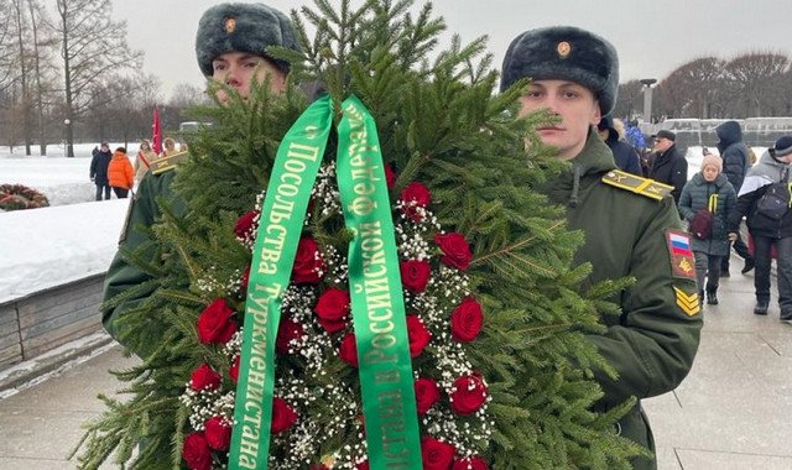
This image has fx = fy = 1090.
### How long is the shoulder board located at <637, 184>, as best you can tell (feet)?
0.5 ft

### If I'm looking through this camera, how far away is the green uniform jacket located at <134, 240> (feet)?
7.6 ft

